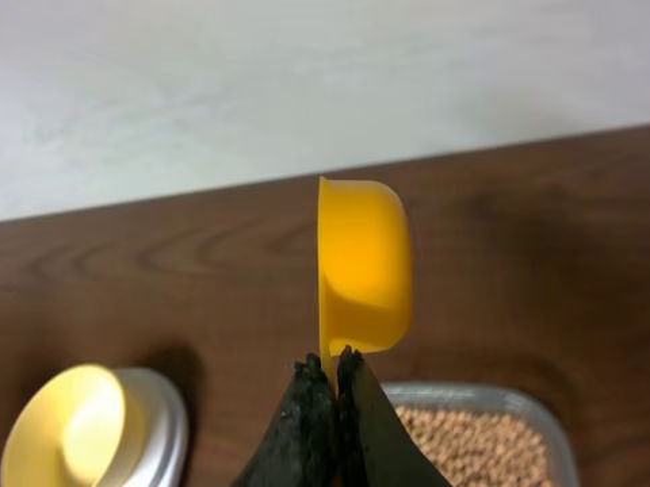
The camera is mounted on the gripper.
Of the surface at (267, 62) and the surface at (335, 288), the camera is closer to the surface at (335, 288).
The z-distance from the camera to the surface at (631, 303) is thirty-seven centimetres.
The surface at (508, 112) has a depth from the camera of forty-six centimetres.
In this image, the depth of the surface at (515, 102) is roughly forty-five centimetres.
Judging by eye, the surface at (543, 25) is thirty-eight centimetres from the camera.
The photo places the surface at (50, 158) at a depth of fifty-nine centimetres.
